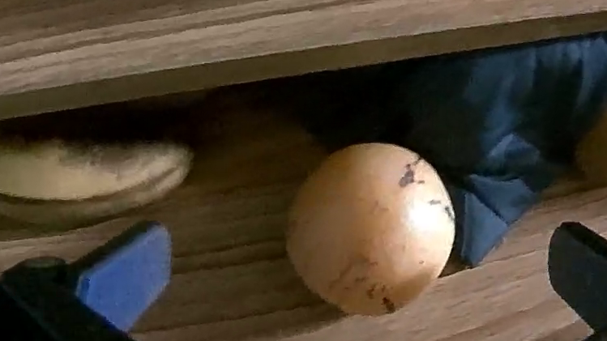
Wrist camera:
**Picture-wise, does getting the round yellow fruit at <370, 228> to the dark blue cloth at <515, 111> require moving it down or up?
A) down
B) up**
B) up

**Would the robot find the round yellow fruit at <370, 228> too wide for its fingers, which open to 30 mm?
A) Yes
B) No**
A) Yes

**Measured against the round yellow fruit at <370, 228>, does the dark blue cloth at <515, 111> sit left or right in the frame?
A) right
B) left**
A) right

